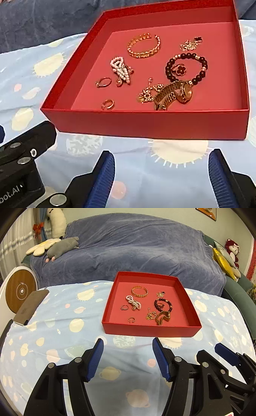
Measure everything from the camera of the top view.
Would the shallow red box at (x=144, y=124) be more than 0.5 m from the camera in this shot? No
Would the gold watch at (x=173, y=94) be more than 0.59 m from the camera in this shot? No
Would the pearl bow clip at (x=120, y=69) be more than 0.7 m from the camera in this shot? No
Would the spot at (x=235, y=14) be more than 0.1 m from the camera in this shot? Yes
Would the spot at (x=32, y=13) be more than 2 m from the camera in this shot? No
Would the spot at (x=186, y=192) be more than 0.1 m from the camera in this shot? Yes
